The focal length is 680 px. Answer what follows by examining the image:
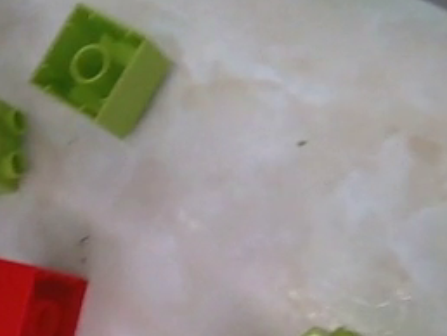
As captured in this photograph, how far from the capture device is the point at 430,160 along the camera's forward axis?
200 mm

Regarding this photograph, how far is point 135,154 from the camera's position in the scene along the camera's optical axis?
0.231 m

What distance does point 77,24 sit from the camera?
22.7 centimetres

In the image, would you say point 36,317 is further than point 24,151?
No

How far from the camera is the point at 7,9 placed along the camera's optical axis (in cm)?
26.8

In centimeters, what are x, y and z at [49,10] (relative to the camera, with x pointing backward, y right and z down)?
(-26.1, -6.6, -5.9)

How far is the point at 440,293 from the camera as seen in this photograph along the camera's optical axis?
189 mm

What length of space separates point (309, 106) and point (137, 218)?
6.6 cm

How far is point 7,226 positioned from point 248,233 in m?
0.089

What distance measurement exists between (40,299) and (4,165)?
54 mm

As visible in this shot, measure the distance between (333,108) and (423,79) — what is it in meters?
0.028

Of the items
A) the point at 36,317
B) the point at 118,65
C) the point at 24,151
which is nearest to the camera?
the point at 36,317

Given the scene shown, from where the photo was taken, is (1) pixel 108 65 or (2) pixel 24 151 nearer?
(1) pixel 108 65

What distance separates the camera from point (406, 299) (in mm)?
191

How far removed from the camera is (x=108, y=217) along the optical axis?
22.8 centimetres

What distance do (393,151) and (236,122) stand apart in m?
0.051

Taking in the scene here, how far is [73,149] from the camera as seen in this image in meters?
0.240

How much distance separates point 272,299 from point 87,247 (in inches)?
2.61

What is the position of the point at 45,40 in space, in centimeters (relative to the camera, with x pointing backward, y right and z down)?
(-25.7, -6.7, -4.7)

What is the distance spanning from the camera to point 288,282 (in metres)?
0.203

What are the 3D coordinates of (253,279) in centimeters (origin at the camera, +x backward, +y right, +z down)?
(-20.6, 0.9, 3.4)

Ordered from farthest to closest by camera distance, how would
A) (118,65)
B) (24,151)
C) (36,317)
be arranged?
(24,151) → (118,65) → (36,317)
